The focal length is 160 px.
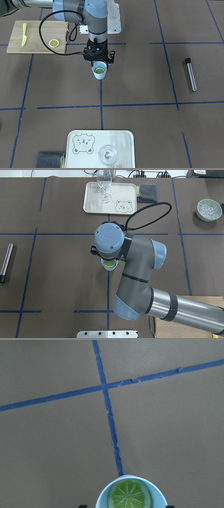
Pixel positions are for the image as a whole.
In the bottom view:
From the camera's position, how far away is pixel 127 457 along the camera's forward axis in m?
0.26

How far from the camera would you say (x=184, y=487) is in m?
0.25

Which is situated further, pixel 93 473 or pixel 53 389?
pixel 53 389

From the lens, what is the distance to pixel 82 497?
0.25 meters

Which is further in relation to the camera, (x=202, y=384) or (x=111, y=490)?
(x=202, y=384)

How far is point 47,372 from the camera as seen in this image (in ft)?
0.96

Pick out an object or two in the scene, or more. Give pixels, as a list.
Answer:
- cup (100, 499)

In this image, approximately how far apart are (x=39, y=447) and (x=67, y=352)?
17.7cm

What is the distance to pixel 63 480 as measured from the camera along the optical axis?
0.26 metres

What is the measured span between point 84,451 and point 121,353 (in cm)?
18.4

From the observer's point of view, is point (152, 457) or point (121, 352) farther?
point (121, 352)

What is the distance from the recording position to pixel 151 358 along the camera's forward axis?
28.3 centimetres

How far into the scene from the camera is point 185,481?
248mm

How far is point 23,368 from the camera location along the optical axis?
29.6 cm

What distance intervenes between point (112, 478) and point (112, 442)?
0.06 meters

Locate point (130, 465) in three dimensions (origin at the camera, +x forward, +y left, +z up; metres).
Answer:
(0.257, -0.028, -0.067)

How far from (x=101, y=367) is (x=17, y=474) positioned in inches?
9.04

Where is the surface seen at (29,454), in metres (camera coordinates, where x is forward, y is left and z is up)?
(0.270, 0.138, -0.051)
